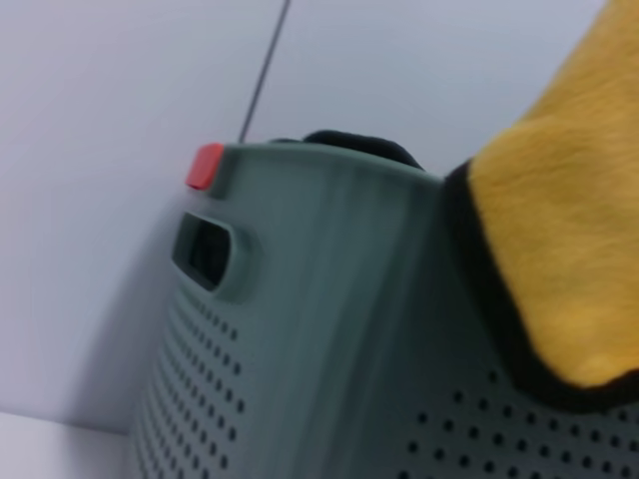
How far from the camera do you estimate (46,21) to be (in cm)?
37.0

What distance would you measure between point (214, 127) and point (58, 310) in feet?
0.52

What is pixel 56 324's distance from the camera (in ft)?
1.29

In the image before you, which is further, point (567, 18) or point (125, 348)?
point (567, 18)

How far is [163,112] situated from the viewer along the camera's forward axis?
15.89 inches

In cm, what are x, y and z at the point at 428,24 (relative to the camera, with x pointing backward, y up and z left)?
(-46.8, 16.7, -8.8)

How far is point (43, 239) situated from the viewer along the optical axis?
38.4cm

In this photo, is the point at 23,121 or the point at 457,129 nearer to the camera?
the point at 23,121

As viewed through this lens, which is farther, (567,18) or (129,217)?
(567,18)

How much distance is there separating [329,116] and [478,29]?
144 millimetres

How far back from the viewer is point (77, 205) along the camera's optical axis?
39.0 cm

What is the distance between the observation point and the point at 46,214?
383 mm

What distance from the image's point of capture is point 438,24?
471 millimetres

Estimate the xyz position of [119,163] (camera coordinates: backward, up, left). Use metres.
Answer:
(-0.399, 0.052, 0.126)

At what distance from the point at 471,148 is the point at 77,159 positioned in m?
0.30

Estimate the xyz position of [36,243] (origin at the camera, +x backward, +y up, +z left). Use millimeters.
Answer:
(-384, -1, 173)

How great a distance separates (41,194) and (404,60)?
0.28 metres

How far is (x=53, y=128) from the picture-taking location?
14.89 inches

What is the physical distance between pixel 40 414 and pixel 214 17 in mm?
285

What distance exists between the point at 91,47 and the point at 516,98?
12.95 inches

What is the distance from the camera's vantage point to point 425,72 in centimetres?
47.2
